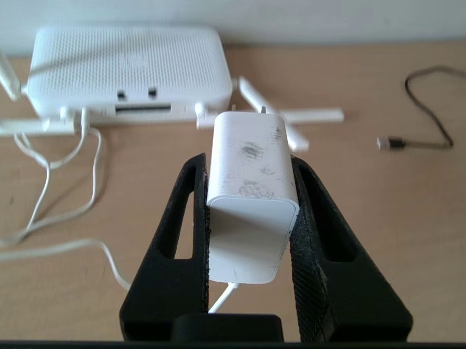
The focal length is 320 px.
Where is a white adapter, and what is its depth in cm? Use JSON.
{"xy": [253, 205], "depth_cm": 9.4}
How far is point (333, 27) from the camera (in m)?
0.452
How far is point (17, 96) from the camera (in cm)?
30.2
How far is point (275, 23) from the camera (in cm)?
42.0
